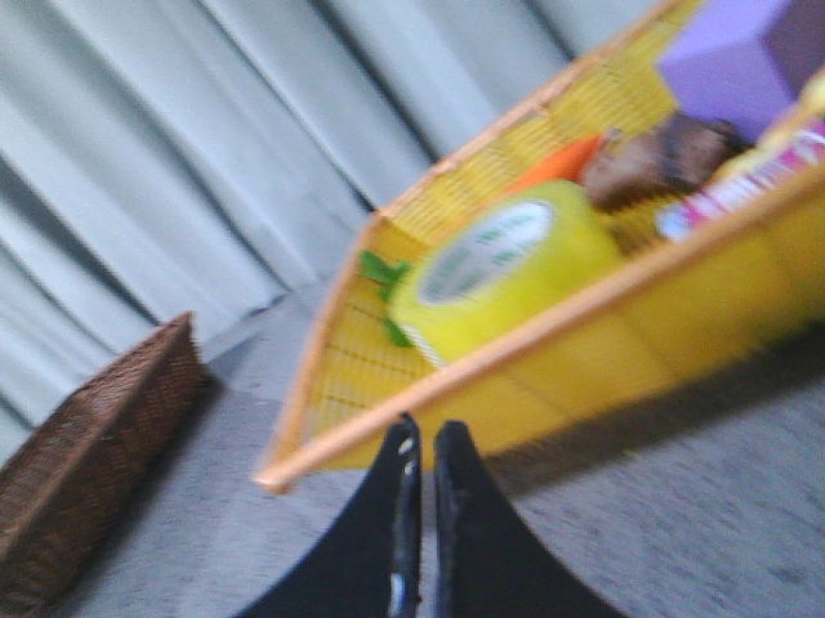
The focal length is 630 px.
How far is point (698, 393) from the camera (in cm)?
23.3
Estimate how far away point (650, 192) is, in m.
0.35
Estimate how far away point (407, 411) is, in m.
0.22
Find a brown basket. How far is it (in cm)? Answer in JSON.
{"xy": [67, 483], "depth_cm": 46.9}
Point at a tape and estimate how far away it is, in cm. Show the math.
Position in the image: (539, 245)
Edges: (401, 327), (594, 213)
Size in the image = √((594 − 401)² + (327 − 213)²) = 224 px
Real size ≈ 10.4 cm
Distance from the camera = focal length × real size ÷ size in the image = 630 × 10.4 ÷ 224 = 29.2 cm
